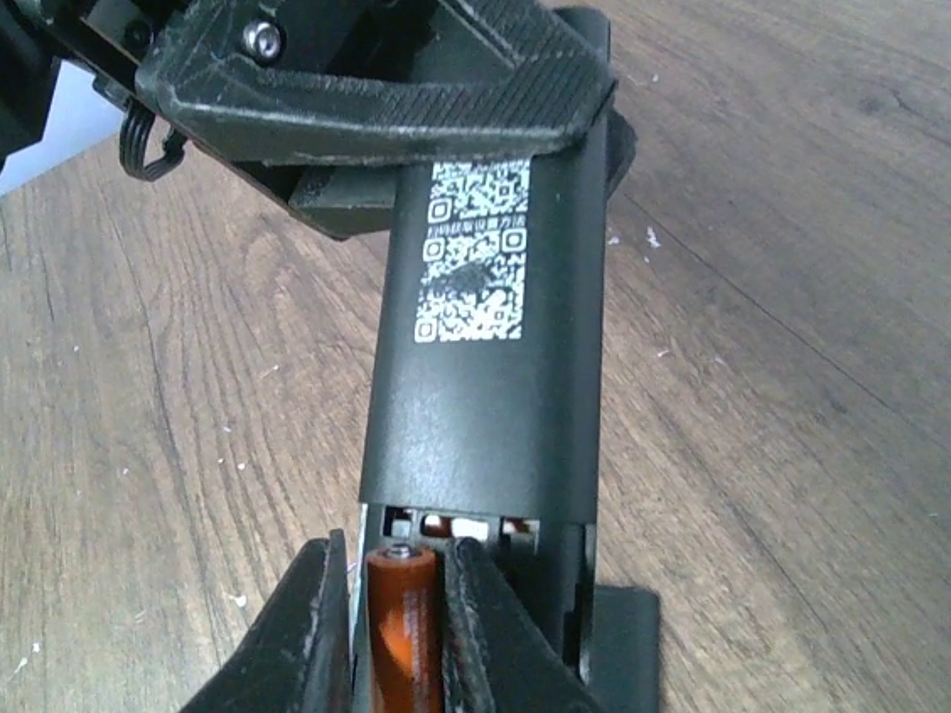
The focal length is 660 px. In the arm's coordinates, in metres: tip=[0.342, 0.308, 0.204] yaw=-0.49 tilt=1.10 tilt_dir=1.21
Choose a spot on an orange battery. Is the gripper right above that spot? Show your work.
Orange battery: at (402, 636)
Where the gripper would land: (419, 577)
Error right in the image ≈ -0.002 m
Error up in the image ≈ -0.008 m
Image right, in the arm's axes = (cos(yaw), sin(yaw)) = (cos(-0.49), sin(-0.49)) = (0.882, -0.471)
Image up, in the arm's axes = (-sin(yaw), cos(yaw)) = (0.471, 0.882)
Move = error right * image right + error up * image up = -0.002 * (0.882, -0.471) + (-0.008) * (0.471, 0.882) = (-0.006, -0.006) m
Target = tip + move = (0.342, 0.308) + (-0.006, -0.006) = (0.336, 0.302) m
Distance to move = sqrt((-0.006)^2 + (-0.006)^2) = 0.008 m
Lined up (within 0.02 m)? 0.008 < 0.02, so yes
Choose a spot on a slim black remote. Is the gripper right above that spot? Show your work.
Slim black remote: at (488, 358)
Where the gripper would land: (419, 577)
Error right in the image ≈ 0.013 m
Error up in the image ≈ 0.031 m
Image right, in the arm's axes = (cos(yaw), sin(yaw)) = (cos(-0.49), sin(-0.49)) = (0.882, -0.471)
Image up, in the arm's axes = (-sin(yaw), cos(yaw)) = (0.471, 0.882)
Move = error right * image right + error up * image up = 0.013 * (0.882, -0.471) + 0.031 * (0.471, 0.882) = (0.026, 0.021) m
Target = tip + move = (0.342, 0.308) + (0.026, 0.021) = (0.368, 0.329) m
Distance to move = sqrt(0.026^2 + 0.021^2) = 0.033 m
Lined up (within 0.02 m)? 0.033 >= 0.02, so no
